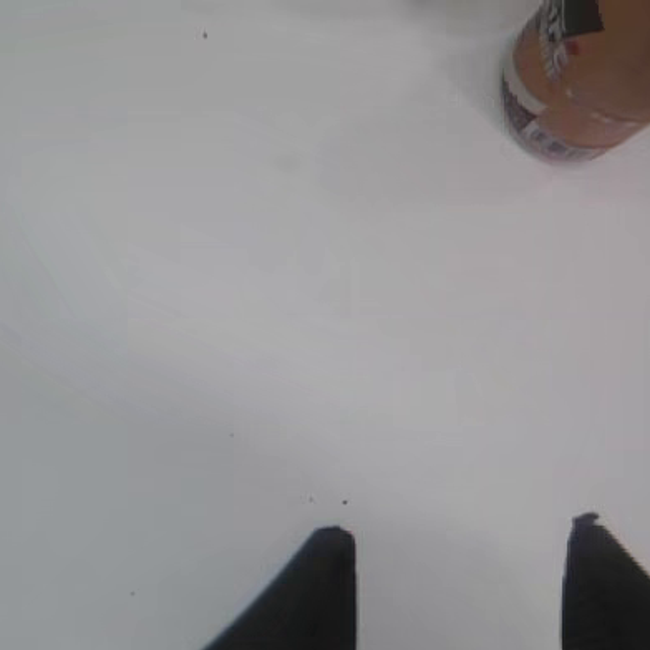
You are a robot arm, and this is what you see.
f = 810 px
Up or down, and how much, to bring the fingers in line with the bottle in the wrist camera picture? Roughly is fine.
Up by 69 mm
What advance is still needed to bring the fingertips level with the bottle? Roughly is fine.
About 168 mm
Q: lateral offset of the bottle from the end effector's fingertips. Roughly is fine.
Right by 43 mm
